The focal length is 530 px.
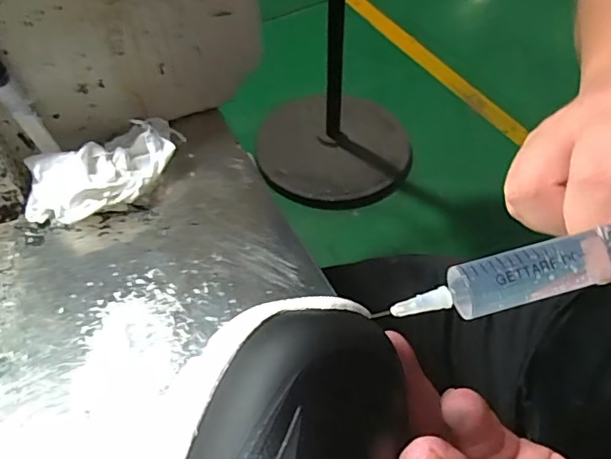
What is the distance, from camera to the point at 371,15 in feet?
5.694

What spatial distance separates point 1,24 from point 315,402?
0.301m

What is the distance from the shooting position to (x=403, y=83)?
1.527 m

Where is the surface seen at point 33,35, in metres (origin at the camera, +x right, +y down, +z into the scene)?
(-0.166, -0.118, 0.325)

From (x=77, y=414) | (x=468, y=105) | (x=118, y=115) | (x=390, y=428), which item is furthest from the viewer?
(x=468, y=105)

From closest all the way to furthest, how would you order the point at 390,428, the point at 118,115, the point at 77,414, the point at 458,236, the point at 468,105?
the point at 390,428, the point at 77,414, the point at 118,115, the point at 458,236, the point at 468,105

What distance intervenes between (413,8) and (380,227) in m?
1.064

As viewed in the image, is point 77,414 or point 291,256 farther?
point 291,256

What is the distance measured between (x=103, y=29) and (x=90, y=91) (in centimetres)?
4.7

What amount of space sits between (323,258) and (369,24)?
884 mm

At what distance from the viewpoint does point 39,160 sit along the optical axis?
1.133 feet

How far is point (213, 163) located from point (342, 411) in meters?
0.279

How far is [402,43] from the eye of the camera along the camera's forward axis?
66.87 inches

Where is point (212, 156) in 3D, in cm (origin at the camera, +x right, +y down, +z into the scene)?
(-6.9, -5.4, 39.6)

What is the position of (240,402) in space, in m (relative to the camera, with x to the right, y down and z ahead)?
(-0.017, 0.045, 0.139)

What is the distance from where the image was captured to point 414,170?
1.323 metres

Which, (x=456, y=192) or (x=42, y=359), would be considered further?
(x=456, y=192)

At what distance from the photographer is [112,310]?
0.318 meters

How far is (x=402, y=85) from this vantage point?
5.005 feet

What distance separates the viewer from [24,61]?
13.13 inches

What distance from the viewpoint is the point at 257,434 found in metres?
0.133

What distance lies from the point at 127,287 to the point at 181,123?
0.485 ft

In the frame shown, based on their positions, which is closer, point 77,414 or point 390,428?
point 390,428
